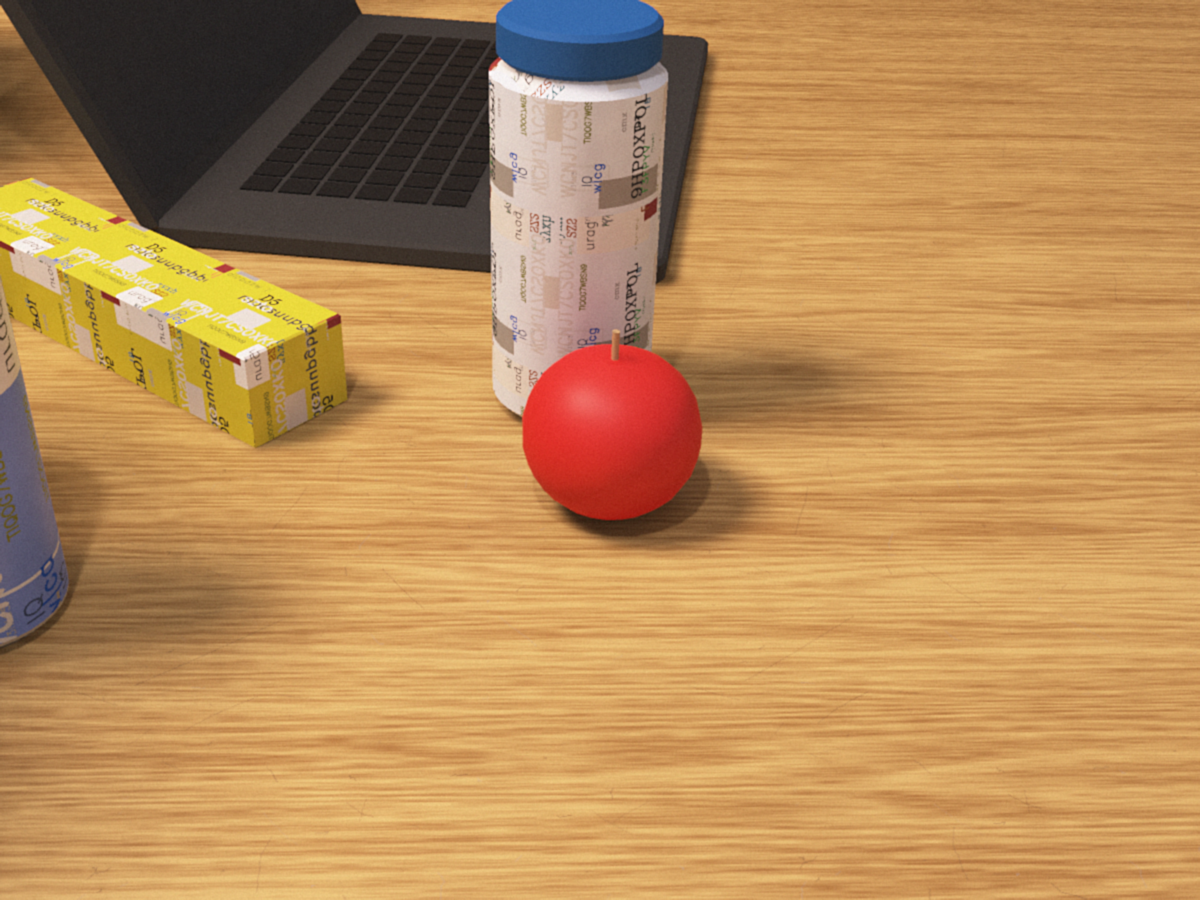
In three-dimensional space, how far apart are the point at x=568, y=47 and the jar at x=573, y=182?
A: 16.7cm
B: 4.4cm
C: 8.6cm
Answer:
B
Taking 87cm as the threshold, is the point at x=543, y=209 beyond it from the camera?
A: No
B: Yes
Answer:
A
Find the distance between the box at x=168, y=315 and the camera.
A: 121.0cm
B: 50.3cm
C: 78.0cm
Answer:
B
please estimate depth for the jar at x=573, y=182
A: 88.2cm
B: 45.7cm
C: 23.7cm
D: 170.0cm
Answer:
B
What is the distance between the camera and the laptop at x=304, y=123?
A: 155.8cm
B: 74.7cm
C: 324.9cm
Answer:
B
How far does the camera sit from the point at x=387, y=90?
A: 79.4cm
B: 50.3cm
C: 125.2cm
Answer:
A
